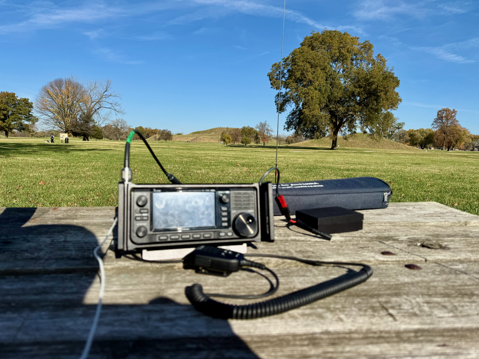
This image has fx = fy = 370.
Comparing the black battery pack and the coiled microphone cable seen at (271, 303), the more distant object is the black battery pack.
From the lens, the icom ic-705 radio is about 0.546 m away.
From where the picture was taken, point (61, 274) is about 0.481 m away.
Seen from the camera, point (170, 260) lies at a depth of 0.518 m.
The icom ic-705 radio seen at (192, 214) and the black battery pack seen at (331, 219) are 0.261 m apart.
The segment joining the coiled microphone cable seen at (271, 303) and point (202, 259) has a length of 0.115 m.
